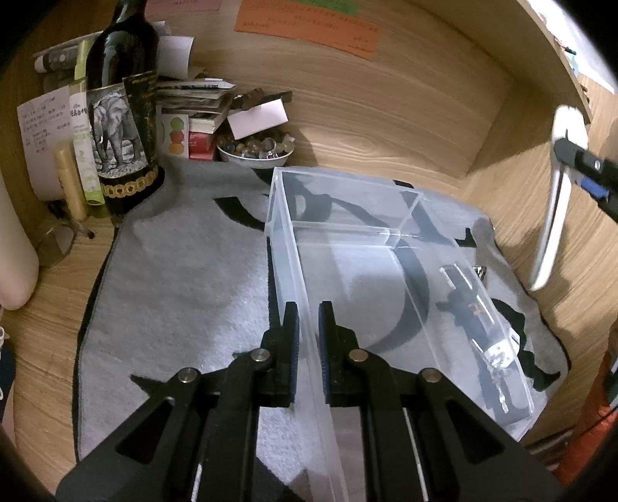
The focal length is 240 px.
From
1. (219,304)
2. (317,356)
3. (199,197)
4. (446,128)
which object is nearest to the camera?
(317,356)

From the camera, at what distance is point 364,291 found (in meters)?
0.221

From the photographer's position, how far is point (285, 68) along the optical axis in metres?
0.271

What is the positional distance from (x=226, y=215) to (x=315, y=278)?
0.115 m

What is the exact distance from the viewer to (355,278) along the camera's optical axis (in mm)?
231

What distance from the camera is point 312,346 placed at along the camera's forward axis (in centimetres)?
10.2

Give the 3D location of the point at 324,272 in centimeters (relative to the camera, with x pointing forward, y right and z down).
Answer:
(22.6, 1.5, 2.2)

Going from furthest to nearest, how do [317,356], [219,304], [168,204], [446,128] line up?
[446,128] → [168,204] → [219,304] → [317,356]

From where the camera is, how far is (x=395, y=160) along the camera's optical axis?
41.4cm

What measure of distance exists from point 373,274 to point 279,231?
0.398 ft

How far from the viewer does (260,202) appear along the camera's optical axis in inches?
10.52

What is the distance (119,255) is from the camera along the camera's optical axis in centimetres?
16.7

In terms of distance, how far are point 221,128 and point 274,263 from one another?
0.201 m

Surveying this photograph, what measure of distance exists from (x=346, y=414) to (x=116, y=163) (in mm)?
275

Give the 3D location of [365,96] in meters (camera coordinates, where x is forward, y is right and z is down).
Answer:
(0.317, 0.092, -0.248)

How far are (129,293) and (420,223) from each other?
0.289 meters

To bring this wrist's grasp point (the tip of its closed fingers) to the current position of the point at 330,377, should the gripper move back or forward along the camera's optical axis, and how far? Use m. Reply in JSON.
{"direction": "back", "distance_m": 0.059}

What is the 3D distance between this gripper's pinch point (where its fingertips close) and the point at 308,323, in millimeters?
23

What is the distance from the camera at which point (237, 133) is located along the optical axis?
0.262 m

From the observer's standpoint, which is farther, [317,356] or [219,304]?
[219,304]

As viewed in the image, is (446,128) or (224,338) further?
(446,128)

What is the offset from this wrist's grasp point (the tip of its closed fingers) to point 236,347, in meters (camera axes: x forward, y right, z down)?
(0.025, -0.052, 0.036)

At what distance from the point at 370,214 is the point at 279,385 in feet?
0.676

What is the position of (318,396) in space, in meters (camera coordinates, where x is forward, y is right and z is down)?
(0.088, 0.004, 0.063)

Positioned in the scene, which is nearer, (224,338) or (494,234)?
(224,338)

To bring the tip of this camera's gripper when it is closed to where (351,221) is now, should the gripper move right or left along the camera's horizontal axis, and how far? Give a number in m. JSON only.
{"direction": "right", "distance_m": 0.045}

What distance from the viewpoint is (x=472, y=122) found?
13.78 inches
